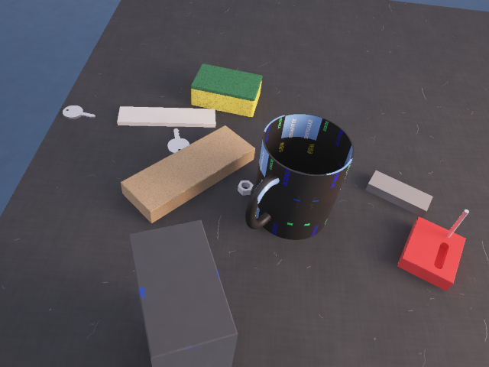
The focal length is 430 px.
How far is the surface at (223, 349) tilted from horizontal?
90°
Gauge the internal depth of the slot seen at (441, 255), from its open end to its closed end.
1 centimetre
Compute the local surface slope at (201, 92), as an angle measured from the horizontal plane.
89°
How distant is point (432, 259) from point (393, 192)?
10 centimetres
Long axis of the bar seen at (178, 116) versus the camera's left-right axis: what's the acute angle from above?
4°
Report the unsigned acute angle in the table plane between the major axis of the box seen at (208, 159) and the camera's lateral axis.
44°
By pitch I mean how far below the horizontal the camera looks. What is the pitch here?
47°
